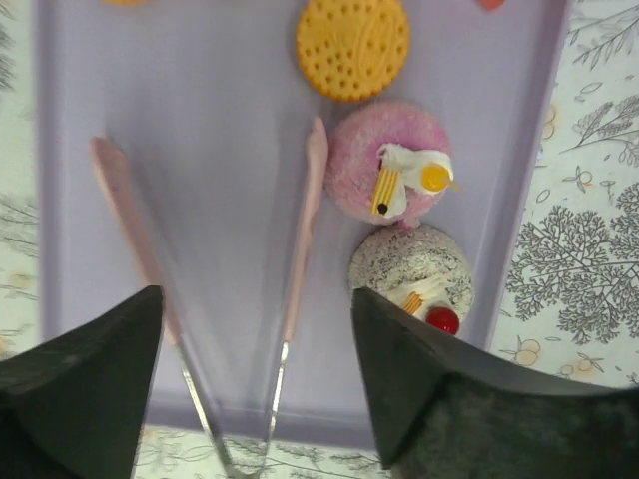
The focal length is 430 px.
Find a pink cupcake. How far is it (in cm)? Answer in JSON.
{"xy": [388, 169], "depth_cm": 17.3}
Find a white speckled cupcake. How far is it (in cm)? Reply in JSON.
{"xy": [406, 261], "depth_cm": 18.1}
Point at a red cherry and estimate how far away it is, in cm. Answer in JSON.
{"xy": [441, 313], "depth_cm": 17.6}
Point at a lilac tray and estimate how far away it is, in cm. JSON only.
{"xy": [169, 74], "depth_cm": 19.5}
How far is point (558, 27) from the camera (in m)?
0.178
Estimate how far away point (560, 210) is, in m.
0.203
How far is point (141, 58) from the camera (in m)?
0.194
